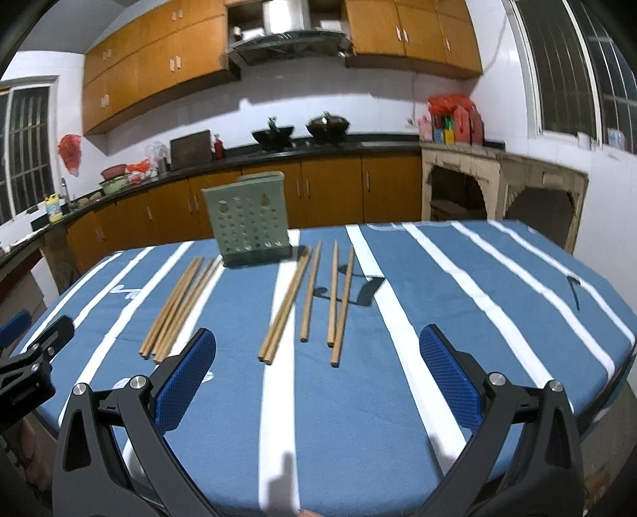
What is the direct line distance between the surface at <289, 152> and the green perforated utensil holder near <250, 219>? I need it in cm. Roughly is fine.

About 123 cm apart.

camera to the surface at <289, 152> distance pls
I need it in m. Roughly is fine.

Depth: 1.46 m.

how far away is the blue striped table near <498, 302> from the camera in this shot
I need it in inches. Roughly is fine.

That's 10 in.

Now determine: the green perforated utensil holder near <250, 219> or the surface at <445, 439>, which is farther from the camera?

The green perforated utensil holder near <250, 219> sits farther back.

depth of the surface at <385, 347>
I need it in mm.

The depth is 235 mm.

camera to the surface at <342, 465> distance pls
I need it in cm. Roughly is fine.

Roughly 13 cm.

